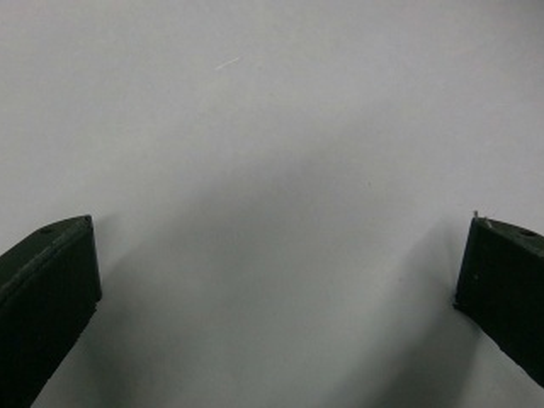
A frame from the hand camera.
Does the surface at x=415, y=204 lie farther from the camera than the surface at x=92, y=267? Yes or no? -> Yes
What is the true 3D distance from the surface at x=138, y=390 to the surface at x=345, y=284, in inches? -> Approximately 2.5 inches
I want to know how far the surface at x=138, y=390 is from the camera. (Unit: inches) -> Approximately 3.6 inches
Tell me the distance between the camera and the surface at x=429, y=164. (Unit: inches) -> Approximately 5.0 inches
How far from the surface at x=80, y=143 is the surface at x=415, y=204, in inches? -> Approximately 4.5 inches
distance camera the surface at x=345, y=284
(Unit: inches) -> Approximately 4.3 inches
